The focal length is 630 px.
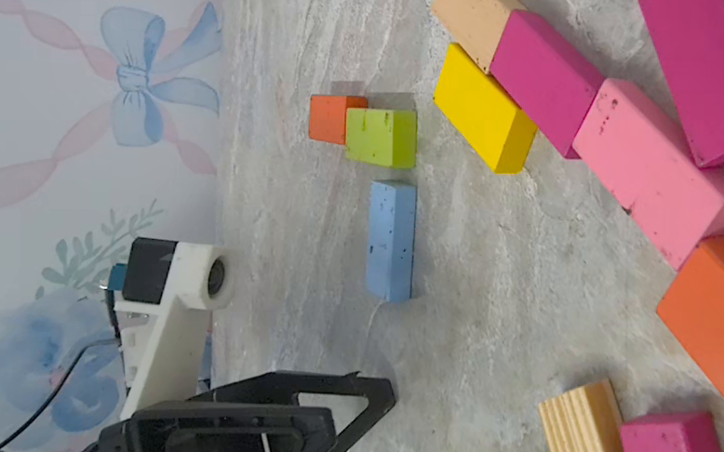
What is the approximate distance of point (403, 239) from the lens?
0.352 m

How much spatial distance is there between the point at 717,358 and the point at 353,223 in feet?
0.933

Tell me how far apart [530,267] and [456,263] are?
2.31 inches

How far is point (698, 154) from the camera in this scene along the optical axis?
17.2 cm

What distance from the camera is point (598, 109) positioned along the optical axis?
0.684 ft

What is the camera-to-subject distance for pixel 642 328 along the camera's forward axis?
0.707ft

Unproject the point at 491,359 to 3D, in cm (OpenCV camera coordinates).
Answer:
(6.3, 5.9, 30.1)

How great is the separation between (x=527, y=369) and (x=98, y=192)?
598 mm

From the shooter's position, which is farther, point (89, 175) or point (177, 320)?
point (89, 175)

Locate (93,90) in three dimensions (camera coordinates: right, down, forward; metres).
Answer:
(-0.272, -0.140, 0.741)

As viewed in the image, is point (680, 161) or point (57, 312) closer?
point (680, 161)

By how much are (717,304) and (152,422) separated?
0.232 metres

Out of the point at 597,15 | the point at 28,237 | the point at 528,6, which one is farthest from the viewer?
the point at 28,237

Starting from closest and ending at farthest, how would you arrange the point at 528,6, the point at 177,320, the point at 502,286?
1. the point at 528,6
2. the point at 502,286
3. the point at 177,320

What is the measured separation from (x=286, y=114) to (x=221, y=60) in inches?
8.06

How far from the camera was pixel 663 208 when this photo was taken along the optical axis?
18.6 cm

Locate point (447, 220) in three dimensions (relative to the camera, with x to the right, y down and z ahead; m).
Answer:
(0.046, -0.003, 0.330)

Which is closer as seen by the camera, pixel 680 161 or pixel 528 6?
pixel 680 161

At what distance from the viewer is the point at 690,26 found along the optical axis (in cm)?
17.1

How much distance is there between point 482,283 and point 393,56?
0.146 meters

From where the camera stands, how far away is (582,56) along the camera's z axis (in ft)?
0.756

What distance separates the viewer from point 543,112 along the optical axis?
0.237m

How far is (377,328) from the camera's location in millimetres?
406
